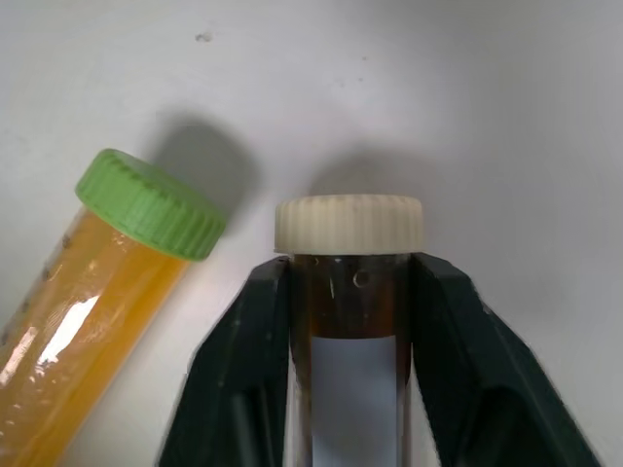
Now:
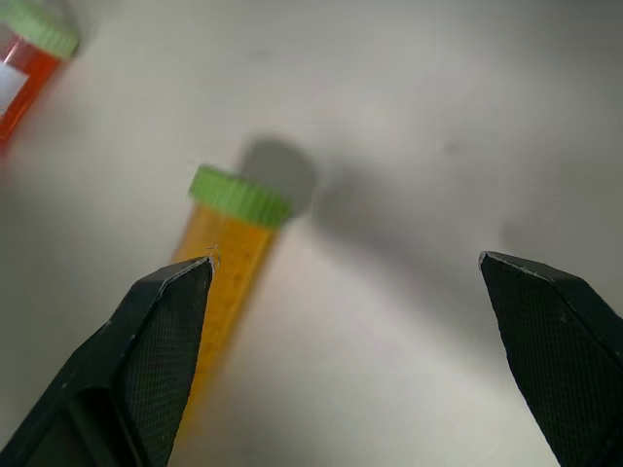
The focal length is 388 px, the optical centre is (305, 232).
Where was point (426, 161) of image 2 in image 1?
[171, 48]
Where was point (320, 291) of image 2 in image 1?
[50, 202]
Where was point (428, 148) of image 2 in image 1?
[174, 34]
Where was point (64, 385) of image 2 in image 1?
on the gripper
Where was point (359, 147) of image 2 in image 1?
[96, 28]
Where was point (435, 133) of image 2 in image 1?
[182, 18]
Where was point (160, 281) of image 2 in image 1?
on the gripper
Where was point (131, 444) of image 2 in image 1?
on the gripper
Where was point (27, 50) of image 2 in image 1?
out of view
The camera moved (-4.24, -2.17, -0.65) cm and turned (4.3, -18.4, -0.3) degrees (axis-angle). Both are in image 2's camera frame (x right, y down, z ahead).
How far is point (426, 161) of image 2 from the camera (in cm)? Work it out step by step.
In image 1: (171, 48)
Lens distortion: small
Without the rotation = (171, 48) rotated by (-4.3, 18.4, 0.3) degrees = (303, 91)
Parallax in x = 303 - 426 = -123 px
Pixels from centre = 303 - 305 = -2 px
Depth = (focal length * move right - pixels from centre * move ahead) / parallax = (388 * (-4.24) - (-2) * (-0.65)) / (-123) = (-1645.12 - 1.3) / (-123) = -1646.42 / (-123) = 13.4 cm
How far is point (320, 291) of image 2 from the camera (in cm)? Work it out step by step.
In image 1: (50, 202)
Lens distortion: small
Without the rotation = (50, 202) rotated by (-4.3, 18.4, 0.3) degrees = (202, 233)
Parallax in x = 202 - 320 = -118 px
Pixels from centre = 202 - 305 = -103 px
Depth = (focal length * move right - pixels from centre * move ahead) / parallax = (388 * (-4.24) - (-103) * (-0.65)) / (-118) = (-1645.12 - 66.95) / (-118) = -1712.07 / (-118) = 14.5 cm
